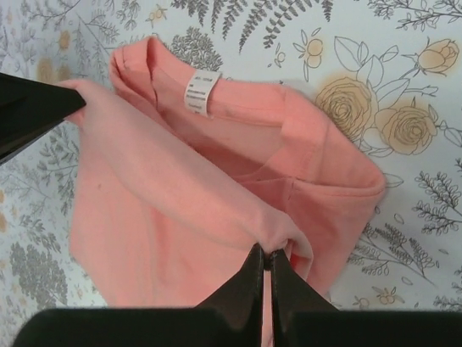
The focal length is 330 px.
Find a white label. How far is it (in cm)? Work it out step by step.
Pixel: (202, 82)
Endpoints: (194, 112), (206, 71)
Apparent size = sqrt((206 - 194)**2 + (112 - 71)**2) = 43 px
Real size ~ 3.2 cm
Depth = focal length * real size / apparent size = 330 * 3.2 / 43 = 24.6 cm
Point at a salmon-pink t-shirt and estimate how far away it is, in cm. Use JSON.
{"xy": [181, 188], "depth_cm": 17.4}
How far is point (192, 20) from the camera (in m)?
0.255
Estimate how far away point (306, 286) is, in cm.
9.4
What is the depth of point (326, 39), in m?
0.203
